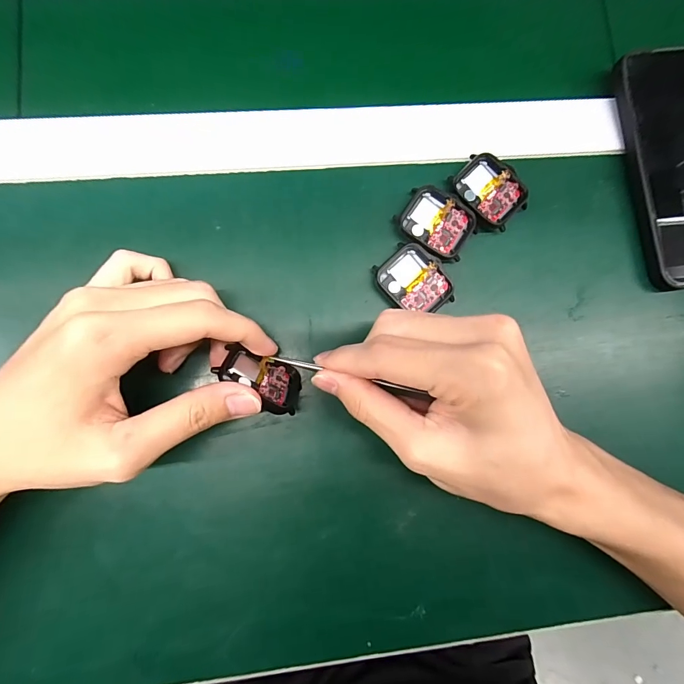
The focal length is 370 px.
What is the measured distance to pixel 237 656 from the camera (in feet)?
0.70

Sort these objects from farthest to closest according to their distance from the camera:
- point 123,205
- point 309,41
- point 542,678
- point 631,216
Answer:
point 542,678 > point 309,41 > point 631,216 > point 123,205

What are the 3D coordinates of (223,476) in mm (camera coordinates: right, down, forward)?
(-71, 80, 222)

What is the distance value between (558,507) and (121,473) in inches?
8.09

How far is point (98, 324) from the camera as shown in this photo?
15.5 cm

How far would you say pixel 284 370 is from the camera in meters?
0.23

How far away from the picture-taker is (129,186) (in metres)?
0.23

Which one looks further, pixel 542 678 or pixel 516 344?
pixel 542 678

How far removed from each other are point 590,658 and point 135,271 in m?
1.29

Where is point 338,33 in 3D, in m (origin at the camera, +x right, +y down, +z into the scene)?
(-0.006, -0.476, 0.577)

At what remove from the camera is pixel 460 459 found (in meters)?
0.17

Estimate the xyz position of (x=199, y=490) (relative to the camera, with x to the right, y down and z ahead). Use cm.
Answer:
(-8.4, 8.8, 22.0)

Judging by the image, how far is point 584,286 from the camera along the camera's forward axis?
9.80 inches

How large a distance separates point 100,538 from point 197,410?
0.359 ft

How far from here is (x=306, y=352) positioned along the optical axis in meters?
0.23

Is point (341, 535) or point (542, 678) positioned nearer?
point (341, 535)

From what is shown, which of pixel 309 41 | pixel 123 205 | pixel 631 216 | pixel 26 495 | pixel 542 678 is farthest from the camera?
pixel 542 678

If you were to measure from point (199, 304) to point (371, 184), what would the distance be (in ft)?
0.45

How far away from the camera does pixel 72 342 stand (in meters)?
0.15

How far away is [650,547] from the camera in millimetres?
180

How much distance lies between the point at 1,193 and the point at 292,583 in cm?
29.3

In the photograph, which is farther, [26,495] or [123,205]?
[123,205]

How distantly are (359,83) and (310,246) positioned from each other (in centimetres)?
52.8
